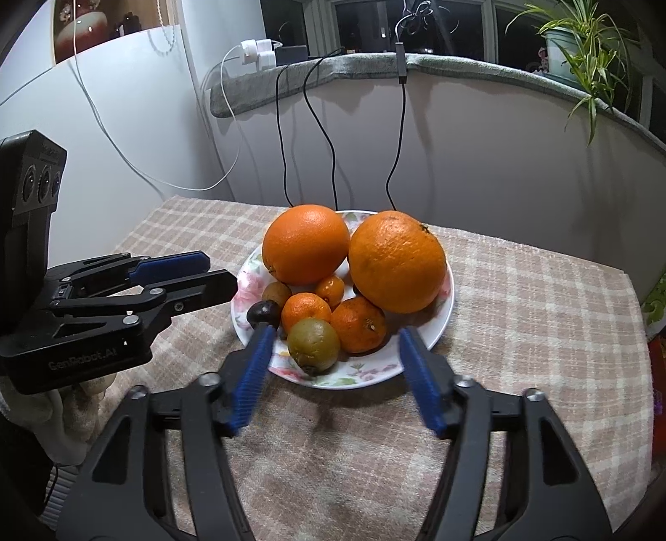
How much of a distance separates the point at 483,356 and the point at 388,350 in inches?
3.10

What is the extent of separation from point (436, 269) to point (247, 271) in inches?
6.24

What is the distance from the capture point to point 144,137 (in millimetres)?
362

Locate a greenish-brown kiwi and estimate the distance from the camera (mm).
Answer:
(314, 343), 146 mm

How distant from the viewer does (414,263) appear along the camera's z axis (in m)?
0.148

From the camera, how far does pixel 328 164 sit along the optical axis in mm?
474

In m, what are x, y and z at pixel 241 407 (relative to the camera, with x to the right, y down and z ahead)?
(-0.028, 0.042, 0.068)

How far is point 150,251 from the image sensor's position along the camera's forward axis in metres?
0.329

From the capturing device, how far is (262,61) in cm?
35.2

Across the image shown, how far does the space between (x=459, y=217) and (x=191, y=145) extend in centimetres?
59.2

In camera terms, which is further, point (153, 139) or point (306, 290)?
point (153, 139)

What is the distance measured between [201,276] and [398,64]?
36.0 centimetres

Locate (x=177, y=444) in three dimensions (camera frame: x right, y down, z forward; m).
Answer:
(-0.120, 0.136, 0.140)

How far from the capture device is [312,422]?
155 mm

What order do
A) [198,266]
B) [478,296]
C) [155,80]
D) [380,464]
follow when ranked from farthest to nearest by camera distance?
[155,80]
[478,296]
[198,266]
[380,464]

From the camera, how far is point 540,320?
17.5 cm

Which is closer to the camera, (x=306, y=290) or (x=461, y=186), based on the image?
(x=306, y=290)

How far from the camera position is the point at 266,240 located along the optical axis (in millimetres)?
204
